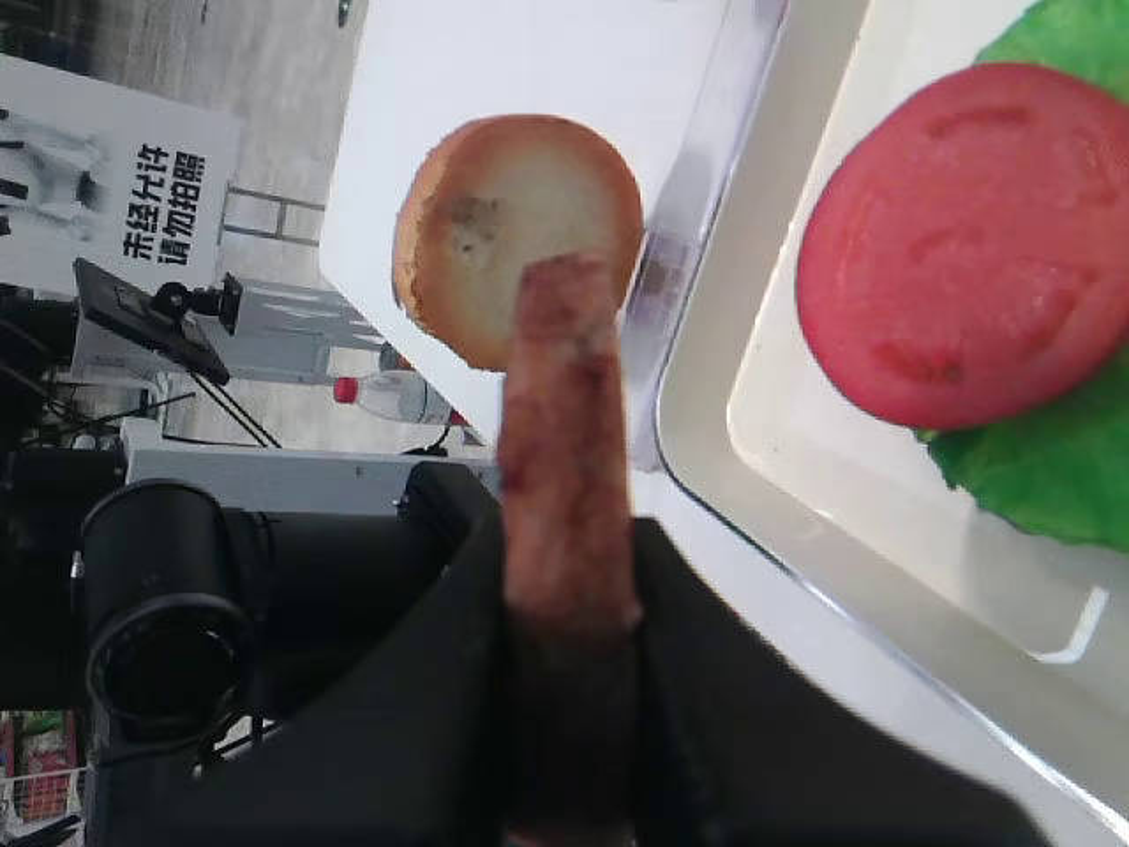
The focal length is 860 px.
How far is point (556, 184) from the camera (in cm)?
30.6
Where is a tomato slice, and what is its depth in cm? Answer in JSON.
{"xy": [962, 274], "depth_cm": 19.4}
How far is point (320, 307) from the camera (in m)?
1.270
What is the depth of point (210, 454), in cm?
86.9
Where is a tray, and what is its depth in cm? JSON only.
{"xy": [1013, 618], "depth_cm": 20.6}
